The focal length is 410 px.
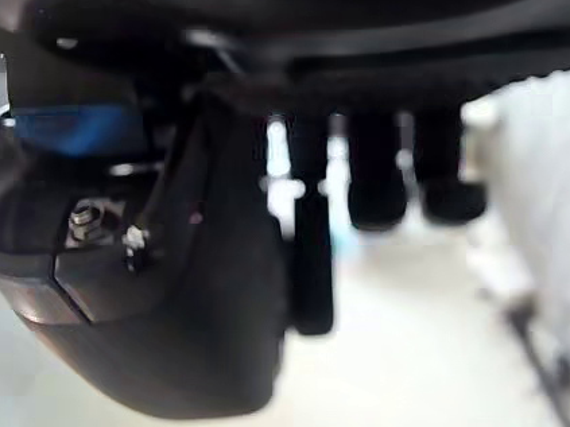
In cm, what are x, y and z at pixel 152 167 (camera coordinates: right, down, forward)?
(-1.9, -0.7, 6.1)

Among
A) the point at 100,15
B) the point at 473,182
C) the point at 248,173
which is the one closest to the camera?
the point at 100,15

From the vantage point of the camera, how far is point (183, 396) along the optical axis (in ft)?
0.226

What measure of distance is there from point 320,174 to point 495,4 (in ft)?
0.217

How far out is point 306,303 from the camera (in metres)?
0.101

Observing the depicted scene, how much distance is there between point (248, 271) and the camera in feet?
0.248

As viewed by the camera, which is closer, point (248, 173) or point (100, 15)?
point (100, 15)

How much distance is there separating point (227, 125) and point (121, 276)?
3.0 cm

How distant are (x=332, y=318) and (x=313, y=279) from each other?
0.014 m

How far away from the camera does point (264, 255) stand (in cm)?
7.9

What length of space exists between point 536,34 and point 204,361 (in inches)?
2.79

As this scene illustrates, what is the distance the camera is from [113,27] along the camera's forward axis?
52 mm

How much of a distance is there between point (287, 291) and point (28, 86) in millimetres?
61

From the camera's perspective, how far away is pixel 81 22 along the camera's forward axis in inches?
2.01

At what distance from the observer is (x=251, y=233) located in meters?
0.075

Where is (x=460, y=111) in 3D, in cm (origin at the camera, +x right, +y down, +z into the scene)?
(4.9, -2.9, 11.1)

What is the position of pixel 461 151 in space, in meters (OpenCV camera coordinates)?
(0.054, -0.019, 0.122)

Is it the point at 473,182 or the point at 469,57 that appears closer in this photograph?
the point at 469,57

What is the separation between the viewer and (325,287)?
103 millimetres

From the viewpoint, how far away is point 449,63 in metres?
0.063

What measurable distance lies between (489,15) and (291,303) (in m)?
0.072

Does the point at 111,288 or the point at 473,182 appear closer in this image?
the point at 111,288

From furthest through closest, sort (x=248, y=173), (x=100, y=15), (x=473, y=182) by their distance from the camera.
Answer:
(x=473, y=182)
(x=248, y=173)
(x=100, y=15)
